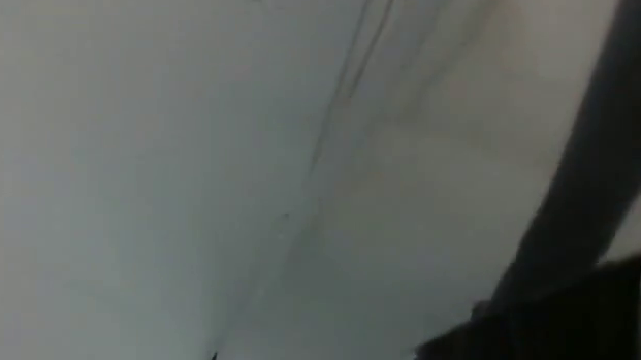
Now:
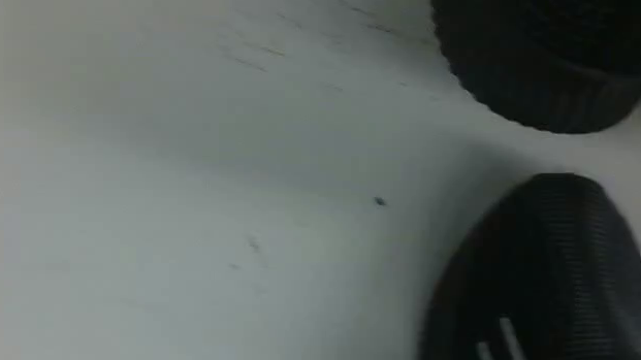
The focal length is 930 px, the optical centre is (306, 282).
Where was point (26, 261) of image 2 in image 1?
out of view
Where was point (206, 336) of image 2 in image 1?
out of view
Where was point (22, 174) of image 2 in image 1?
out of view
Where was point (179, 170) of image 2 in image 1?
out of view
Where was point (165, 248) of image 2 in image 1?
out of view
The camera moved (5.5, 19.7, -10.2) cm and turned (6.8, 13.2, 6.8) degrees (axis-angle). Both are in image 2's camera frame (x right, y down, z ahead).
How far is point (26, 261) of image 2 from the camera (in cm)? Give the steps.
Match in image 1: out of view, so can't triangulate
Estimated depth ≈ 34.2 cm
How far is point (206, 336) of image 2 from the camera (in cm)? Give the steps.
Match in image 1: out of view, so can't triangulate
Estimated depth ≈ 35.7 cm
